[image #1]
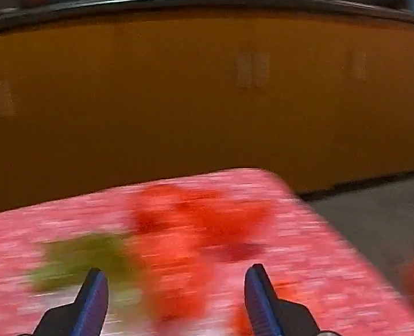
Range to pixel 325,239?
Around 0.39m
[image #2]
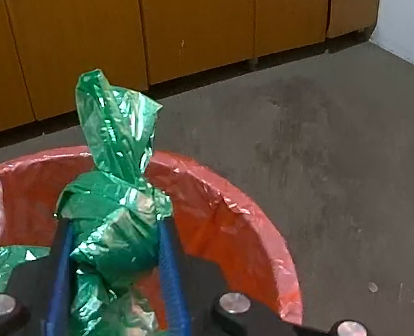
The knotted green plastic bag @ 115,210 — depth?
Around 0.12m
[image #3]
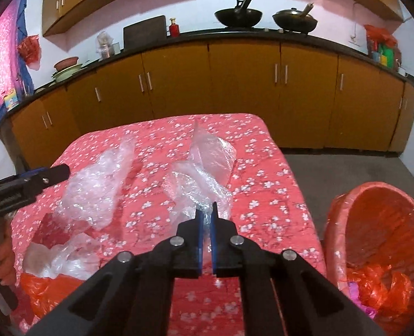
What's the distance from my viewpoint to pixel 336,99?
Around 0.75m
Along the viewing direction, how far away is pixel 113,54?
Around 1.07m
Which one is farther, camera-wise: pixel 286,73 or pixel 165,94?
Pixel 165,94
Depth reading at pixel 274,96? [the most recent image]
Around 0.83m
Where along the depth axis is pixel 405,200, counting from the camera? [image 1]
Around 1.37m
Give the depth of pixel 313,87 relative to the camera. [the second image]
Around 1.38m
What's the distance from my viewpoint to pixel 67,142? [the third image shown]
Around 1.02m
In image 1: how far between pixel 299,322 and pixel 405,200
Around 1.54m
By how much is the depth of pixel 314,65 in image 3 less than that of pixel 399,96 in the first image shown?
0.59m
